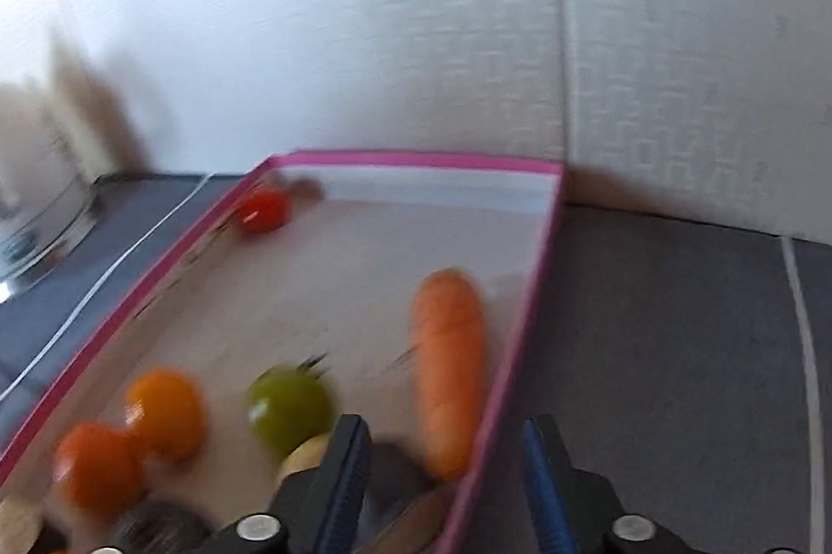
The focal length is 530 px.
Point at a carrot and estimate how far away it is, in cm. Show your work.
Position in the image: (444, 319)
Edges: (416, 378), (483, 371)
Size in pixels = √((483 - 416)² + (378 - 371)²) = 67 px
Actual size ≈ 2.3 cm
Distance from the camera = focal length × actual size / size in pixels = 530 × 2.3 / 67 = 18.2 cm
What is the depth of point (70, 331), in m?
0.260
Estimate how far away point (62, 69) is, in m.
0.353
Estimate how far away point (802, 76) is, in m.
0.184
